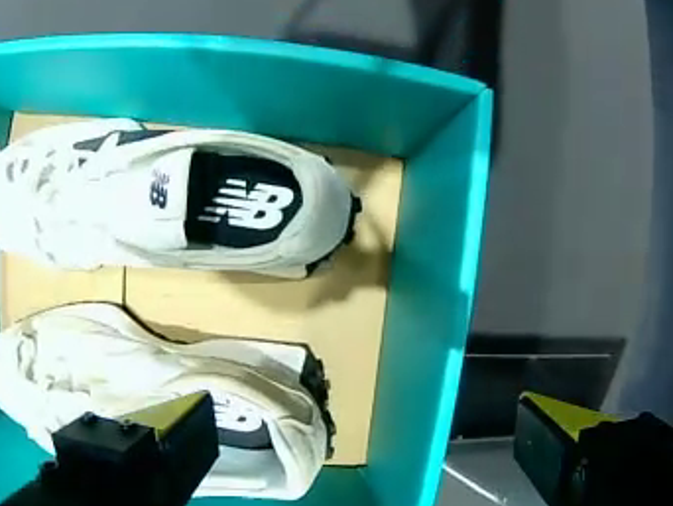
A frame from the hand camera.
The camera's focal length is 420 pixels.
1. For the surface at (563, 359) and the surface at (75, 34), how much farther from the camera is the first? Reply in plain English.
About 0.067 metres further away.
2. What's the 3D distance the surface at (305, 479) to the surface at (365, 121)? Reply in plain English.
It comes to 0.211 metres.
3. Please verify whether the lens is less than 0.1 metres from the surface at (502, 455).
no
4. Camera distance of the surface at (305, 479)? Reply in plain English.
About 0.201 metres.
